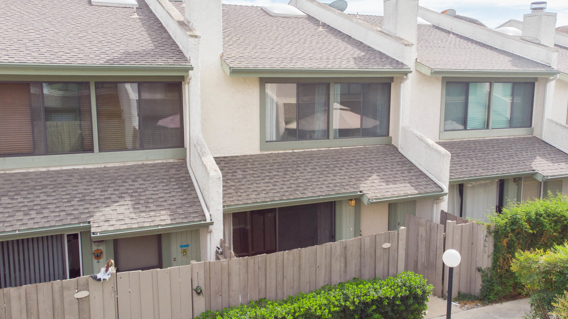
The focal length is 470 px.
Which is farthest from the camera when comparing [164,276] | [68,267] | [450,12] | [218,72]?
[450,12]

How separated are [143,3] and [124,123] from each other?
5888 mm

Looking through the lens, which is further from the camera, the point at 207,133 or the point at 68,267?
the point at 207,133

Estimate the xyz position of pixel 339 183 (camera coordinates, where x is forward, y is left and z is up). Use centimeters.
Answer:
(1131, -133, -57)

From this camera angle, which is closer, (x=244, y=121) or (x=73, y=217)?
(x=73, y=217)

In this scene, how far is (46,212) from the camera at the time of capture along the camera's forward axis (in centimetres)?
895

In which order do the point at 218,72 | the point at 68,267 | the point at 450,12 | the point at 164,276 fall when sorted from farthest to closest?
the point at 450,12
the point at 218,72
the point at 68,267
the point at 164,276

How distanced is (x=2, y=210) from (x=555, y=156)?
47.8 feet

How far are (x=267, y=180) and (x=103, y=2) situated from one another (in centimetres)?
753

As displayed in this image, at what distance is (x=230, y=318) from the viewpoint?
7748 millimetres

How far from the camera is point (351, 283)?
900 centimetres

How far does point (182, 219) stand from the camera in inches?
367

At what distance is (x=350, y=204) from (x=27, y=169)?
7.29 metres

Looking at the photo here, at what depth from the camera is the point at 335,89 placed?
12.7 metres

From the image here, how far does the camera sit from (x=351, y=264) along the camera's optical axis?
922 cm

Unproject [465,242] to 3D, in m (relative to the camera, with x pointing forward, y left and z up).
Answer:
(10.01, -3.89, -1.77)

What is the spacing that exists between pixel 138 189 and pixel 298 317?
432cm

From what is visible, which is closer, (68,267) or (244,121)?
(68,267)

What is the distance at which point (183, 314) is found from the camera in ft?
26.1

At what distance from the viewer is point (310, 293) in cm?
860

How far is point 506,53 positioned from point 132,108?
41.1 feet

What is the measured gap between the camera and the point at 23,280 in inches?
368

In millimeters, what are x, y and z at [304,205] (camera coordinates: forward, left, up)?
(11716, -515, -1128)
